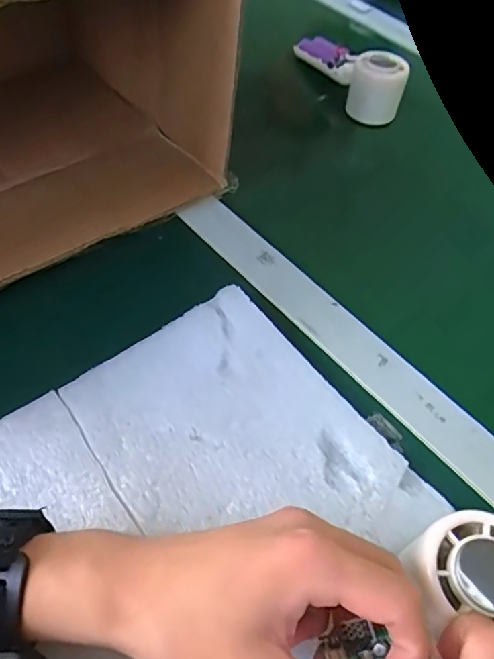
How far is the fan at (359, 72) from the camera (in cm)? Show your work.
Endpoints: (293, 51), (408, 78)
Actual size ≈ 13.3 cm
Apparent size = √((408 - 293)² + (78 - 51)²) = 118 px
Focal length ≈ 520 px
Depth = focal length × actual size / apparent size = 520 × 13.3 / 118 = 58.6 cm
